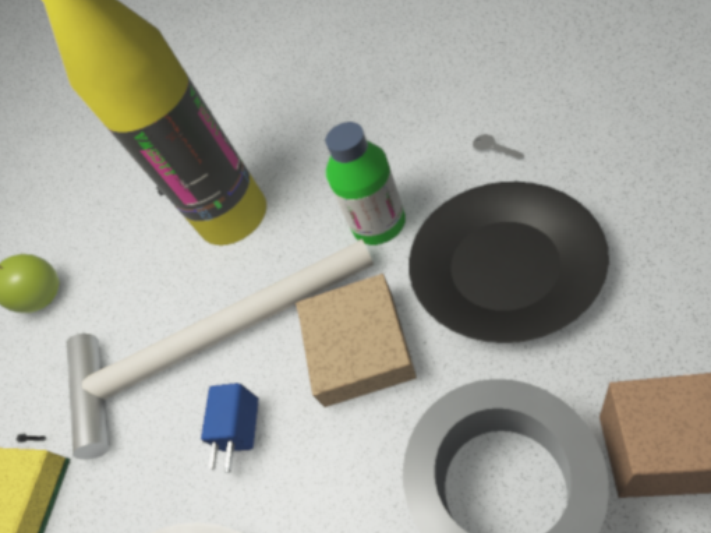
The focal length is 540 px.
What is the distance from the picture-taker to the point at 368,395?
0.405 meters

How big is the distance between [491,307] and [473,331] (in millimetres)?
30

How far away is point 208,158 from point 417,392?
10.05 inches

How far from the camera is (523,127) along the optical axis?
50.9 cm

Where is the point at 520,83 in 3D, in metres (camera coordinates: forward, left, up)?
(0.542, -0.163, 0.180)

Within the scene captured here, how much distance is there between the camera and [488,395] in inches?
13.05

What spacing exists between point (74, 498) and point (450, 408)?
0.312 m

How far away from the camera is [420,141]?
0.536 m

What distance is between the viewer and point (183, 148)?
1.431 feet

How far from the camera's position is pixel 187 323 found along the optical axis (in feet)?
1.615

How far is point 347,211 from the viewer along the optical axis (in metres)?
0.450

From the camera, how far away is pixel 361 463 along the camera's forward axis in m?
0.378

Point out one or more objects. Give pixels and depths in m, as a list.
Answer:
- key (490, 144): 0.504 m
- hammer (186, 345): 0.451 m
- sponge (7, 511): 0.402 m

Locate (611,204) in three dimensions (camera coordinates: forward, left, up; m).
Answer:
(0.438, -0.206, 0.050)

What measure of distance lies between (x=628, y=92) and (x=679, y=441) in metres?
0.342
